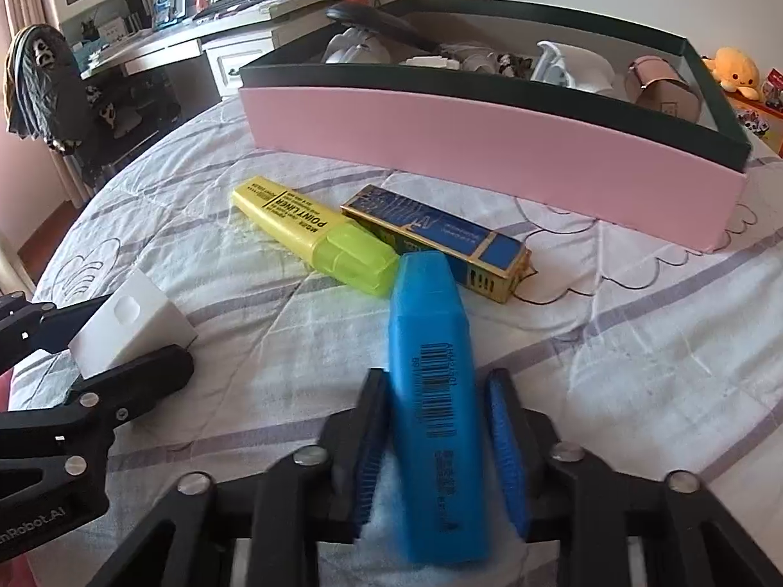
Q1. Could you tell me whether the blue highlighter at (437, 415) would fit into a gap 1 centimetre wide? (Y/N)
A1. N

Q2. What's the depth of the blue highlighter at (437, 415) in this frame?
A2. 9.9 centimetres

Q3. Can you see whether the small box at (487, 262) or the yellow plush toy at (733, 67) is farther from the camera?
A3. the yellow plush toy

